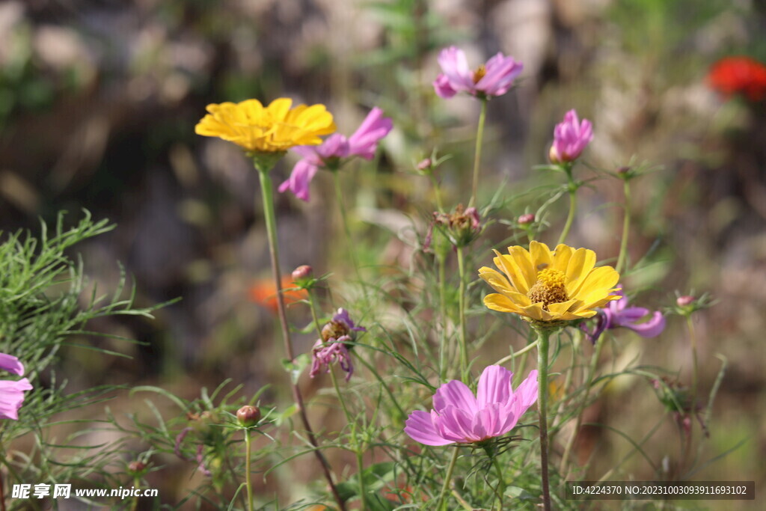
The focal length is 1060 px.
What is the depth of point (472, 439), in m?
0.45
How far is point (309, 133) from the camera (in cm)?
52.2
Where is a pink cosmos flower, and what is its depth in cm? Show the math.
Pixel: (473, 410)
Opposite edges: (406, 433), (536, 387)
Apparent size = √((536 - 406)² + (433 - 387)²) = 138 px
Actual size ≈ 5.9 cm
Depth = focal length · actual size / apparent size = 1060 · 5.9 / 138 = 45.3 cm
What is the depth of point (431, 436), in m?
0.45
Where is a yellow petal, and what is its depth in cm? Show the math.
Pixel: (579, 268)
Opposite edges: (568, 294), (587, 250)
Apparent size = √((587 - 568)² + (294 - 250)²) = 48 px
Actual size ≈ 2.2 cm
Depth = focal length · actual size / apparent size = 1060 · 2.2 / 48 = 48.6 cm
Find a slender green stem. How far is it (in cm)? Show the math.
Pixel: (583, 403)
Opposite edges: (562, 472), (603, 336)
Apparent size = √((603 - 562)² + (472 - 336)²) = 142 px
Actual size ≈ 7.3 cm
Depth = focal length · actual size / apparent size = 1060 · 7.3 / 142 = 54.5 cm
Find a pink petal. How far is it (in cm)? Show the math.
Pixel: (369, 134)
Opposite edges: (355, 154), (382, 110)
Apparent size = √((382 - 355)² + (154 - 110)²) = 52 px
Actual size ≈ 2.8 cm
Depth = focal length · actual size / apparent size = 1060 · 2.8 / 52 = 57.1 cm
